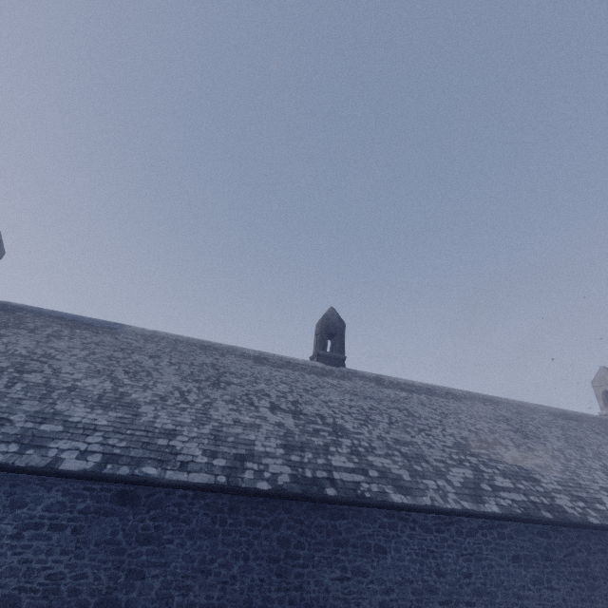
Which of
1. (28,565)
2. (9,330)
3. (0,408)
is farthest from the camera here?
(9,330)

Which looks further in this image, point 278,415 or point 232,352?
point 232,352

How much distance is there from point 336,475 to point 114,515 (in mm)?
6074

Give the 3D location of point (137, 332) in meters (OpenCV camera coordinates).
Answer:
(-8.42, 1.46, 15.36)

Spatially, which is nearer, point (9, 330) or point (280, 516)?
point (280, 516)

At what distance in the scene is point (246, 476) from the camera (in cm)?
864

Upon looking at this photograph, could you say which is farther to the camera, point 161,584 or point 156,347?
point 156,347

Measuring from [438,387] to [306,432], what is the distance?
11.5 metres

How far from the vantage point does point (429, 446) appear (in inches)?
500

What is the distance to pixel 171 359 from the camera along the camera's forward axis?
13.7 metres

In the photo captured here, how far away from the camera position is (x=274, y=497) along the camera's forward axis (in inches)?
329

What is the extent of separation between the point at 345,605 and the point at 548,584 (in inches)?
269

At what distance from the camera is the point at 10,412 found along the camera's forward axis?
28.1 ft

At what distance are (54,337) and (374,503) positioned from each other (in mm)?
13844

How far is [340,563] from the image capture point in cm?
824

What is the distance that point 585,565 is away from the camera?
33.1 ft

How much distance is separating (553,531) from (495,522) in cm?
232

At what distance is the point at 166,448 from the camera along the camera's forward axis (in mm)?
8820

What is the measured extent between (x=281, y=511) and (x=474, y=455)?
901cm

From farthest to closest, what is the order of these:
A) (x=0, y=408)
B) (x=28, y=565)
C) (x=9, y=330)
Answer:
(x=9, y=330) > (x=0, y=408) > (x=28, y=565)

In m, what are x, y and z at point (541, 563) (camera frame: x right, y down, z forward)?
(7.61, 8.31, 9.73)

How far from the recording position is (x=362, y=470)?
10.1m

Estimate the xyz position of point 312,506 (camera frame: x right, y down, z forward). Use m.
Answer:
(0.23, 5.78, 8.66)
